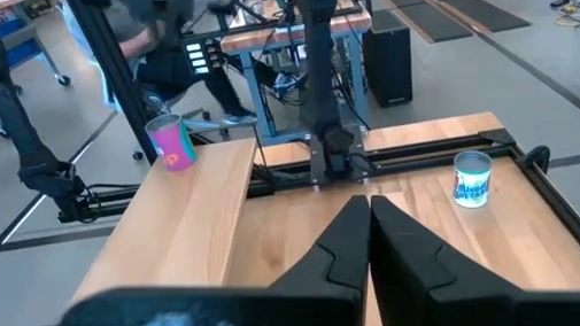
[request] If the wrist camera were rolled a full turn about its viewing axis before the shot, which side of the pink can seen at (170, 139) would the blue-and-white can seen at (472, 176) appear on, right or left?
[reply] right
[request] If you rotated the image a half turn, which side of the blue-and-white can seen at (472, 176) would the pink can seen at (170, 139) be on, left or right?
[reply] right
